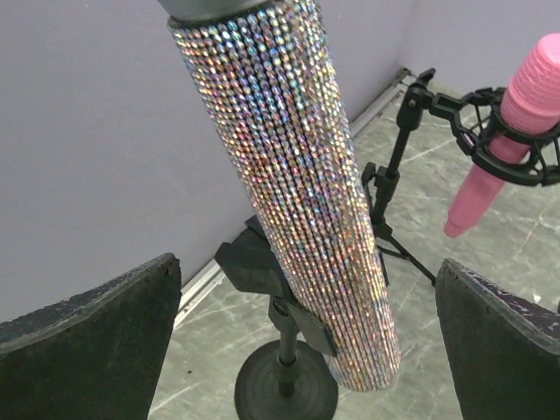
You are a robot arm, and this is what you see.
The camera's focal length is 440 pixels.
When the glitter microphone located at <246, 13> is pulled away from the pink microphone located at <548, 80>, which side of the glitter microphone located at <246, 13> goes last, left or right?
right

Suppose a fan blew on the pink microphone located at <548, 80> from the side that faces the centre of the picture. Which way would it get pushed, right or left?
right

